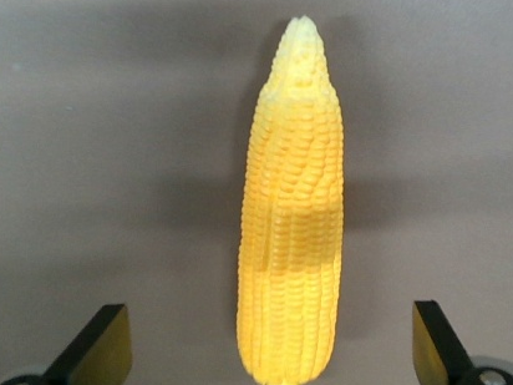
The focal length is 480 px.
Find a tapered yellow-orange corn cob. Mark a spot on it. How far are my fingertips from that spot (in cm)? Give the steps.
Where the fingertips would meet: pixel (272, 308), depth ~ 16.4 cm
Tapered yellow-orange corn cob: pixel (291, 221), depth ~ 21.3 cm
Forward = object depth - fingertip depth = 21.3 - 16.4 = 4.9 cm
Right of the fingertips ~ 0.5 cm
Down from the fingertips ~ -2.1 cm
Distance = sqrt(forward**2 + right**2 + down**2) = sqrt(4.9**2 + 0.5**2 + (-2.1)**2) = 5.4 cm
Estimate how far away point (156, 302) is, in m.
0.277
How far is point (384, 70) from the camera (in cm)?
23.2
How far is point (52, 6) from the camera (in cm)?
22.8
